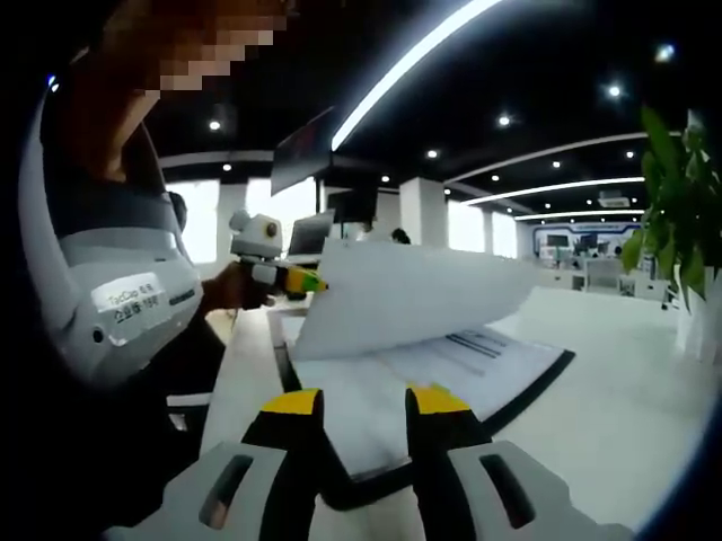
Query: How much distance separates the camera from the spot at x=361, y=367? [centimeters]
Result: ~24.0 centimeters
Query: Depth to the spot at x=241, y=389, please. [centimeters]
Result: ~18.1 centimeters
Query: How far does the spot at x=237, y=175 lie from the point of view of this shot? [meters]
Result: ~4.038 meters
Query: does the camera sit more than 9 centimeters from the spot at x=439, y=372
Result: yes
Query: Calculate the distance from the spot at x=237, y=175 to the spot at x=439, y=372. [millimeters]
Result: ~5159 millimeters
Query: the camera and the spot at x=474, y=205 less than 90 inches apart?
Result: no
